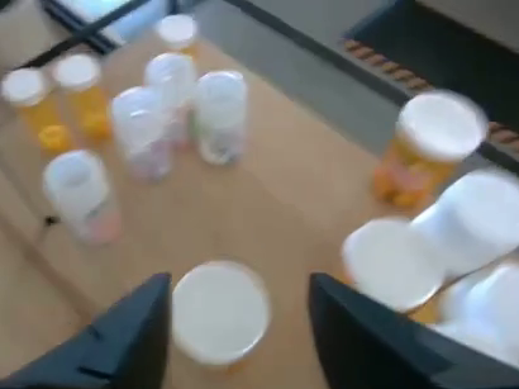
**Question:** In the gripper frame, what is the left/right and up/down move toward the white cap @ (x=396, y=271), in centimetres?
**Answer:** Shift 7.7 centimetres right and 3.2 centimetres down.

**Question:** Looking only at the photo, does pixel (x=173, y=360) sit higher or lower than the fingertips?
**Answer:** In the photo, pixel (x=173, y=360) appears lower than the fingertips.

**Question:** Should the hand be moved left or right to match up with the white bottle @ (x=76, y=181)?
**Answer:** My answer: left.

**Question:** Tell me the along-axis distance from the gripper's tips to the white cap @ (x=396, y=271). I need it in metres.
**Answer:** Around 0.080 metres to go.

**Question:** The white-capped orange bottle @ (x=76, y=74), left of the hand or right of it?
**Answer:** That's left.

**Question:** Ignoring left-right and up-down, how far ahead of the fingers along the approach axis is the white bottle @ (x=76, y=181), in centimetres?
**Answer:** Approximately 12.3 centimetres.

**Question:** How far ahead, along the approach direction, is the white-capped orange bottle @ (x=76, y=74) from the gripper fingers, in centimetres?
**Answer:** Approximately 17.7 centimetres.

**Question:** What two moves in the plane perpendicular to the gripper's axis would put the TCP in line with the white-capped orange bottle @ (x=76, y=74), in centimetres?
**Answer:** It's 9.5 centimetres left and 5.6 centimetres up.

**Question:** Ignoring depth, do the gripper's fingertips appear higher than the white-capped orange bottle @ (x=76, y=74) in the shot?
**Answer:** No.

